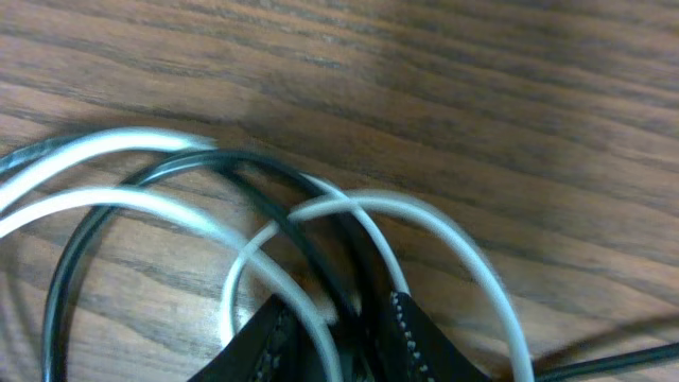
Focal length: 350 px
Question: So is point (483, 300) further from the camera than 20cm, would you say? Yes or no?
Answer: no

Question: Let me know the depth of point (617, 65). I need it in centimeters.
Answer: 8.7cm

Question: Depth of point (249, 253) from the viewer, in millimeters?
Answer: 99mm

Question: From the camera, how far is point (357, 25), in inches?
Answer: 3.5in

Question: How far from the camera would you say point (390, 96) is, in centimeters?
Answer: 9.1cm

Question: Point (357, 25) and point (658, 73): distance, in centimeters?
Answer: 7.8cm

